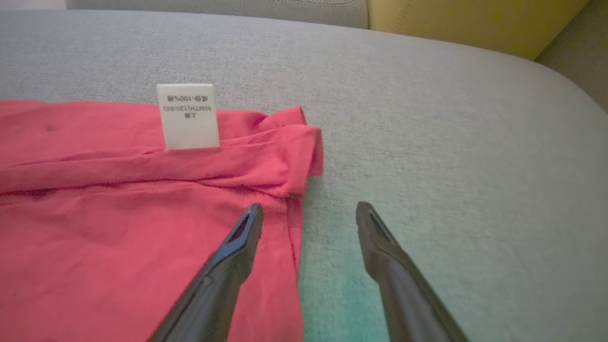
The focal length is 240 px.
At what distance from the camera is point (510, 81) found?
0.23 meters

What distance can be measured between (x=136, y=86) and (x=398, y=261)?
0.22m

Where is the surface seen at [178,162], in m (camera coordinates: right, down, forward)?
(-0.070, -0.004, 0.133)

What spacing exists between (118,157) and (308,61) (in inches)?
6.51

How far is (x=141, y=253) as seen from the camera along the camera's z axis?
0.12 metres

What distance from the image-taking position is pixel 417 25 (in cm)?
40.4

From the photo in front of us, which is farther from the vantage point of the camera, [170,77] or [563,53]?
[563,53]

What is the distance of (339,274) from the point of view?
123 millimetres

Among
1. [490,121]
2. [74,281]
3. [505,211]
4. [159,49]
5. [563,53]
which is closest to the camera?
[74,281]

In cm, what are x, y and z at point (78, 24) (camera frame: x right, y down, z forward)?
(-22.6, -14.7, 23.7)

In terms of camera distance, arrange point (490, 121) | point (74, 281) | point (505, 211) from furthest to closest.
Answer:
point (490, 121), point (505, 211), point (74, 281)

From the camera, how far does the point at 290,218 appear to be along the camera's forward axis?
132 mm

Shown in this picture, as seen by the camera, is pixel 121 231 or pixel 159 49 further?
pixel 159 49

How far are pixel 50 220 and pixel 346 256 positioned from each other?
157 mm

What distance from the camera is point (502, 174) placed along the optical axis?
16.3cm

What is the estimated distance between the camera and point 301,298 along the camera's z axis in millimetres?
116

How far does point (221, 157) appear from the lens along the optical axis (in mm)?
135

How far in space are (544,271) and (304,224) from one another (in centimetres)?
14.4

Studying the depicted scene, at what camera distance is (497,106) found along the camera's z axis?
0.20 meters

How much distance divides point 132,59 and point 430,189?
26.2 cm

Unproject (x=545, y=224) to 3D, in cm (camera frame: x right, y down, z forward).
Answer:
(15.5, 3.4, 14.4)

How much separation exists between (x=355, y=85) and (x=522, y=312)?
187 millimetres

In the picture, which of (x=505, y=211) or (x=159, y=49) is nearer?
(x=505, y=211)
